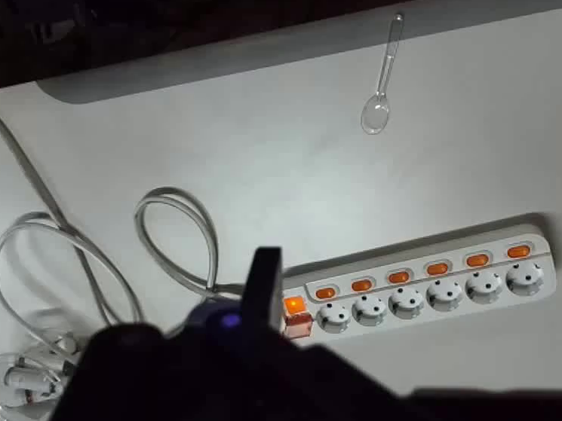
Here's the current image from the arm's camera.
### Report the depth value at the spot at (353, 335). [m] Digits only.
0.619

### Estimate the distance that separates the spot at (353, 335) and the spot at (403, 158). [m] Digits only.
0.207

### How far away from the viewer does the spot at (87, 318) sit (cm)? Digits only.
74.6

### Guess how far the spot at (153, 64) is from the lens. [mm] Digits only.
612

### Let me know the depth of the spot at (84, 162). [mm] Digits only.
670

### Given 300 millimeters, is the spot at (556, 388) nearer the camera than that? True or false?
False.

